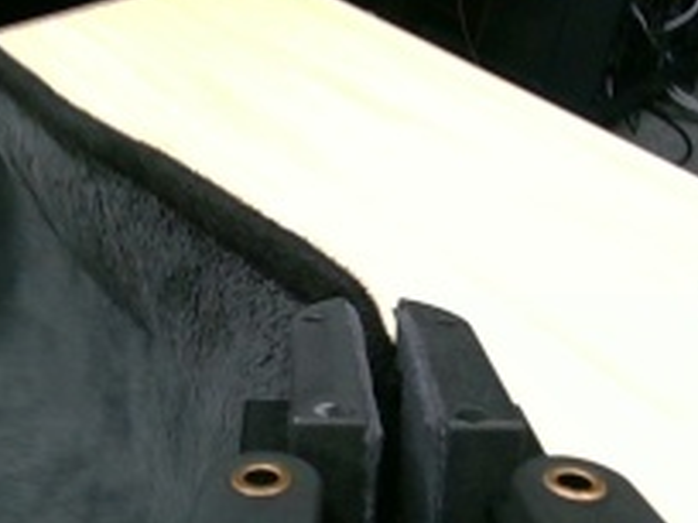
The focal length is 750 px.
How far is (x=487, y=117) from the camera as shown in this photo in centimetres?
54.9

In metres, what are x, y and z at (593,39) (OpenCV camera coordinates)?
(0.512, -0.467, 1.631)

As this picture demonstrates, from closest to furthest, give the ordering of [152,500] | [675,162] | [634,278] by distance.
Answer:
1. [152,500]
2. [634,278]
3. [675,162]

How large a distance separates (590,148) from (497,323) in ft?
0.647

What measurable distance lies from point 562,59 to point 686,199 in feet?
4.251

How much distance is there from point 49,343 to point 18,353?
0.053 feet

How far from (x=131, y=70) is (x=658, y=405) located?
428 millimetres

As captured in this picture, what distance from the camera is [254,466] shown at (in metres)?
0.069

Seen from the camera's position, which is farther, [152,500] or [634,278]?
[634,278]

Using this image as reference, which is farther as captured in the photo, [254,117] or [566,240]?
[254,117]

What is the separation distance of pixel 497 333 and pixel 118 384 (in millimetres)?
192

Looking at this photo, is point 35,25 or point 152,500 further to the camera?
point 35,25

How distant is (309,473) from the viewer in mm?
68

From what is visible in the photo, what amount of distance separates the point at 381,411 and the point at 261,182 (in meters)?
0.385

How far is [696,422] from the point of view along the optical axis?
13.86 inches

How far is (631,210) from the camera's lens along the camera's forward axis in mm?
478

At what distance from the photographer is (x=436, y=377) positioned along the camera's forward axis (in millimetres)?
82

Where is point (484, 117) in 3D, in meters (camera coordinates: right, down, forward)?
(0.096, -0.103, 0.549)

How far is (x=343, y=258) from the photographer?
418 mm

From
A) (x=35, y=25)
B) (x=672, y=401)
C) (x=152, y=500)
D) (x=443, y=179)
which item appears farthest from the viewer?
(x=35, y=25)

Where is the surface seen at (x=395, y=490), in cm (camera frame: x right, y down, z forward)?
(0.5, 2.7, 8.6)

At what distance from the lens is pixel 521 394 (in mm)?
353

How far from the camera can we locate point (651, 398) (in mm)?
360
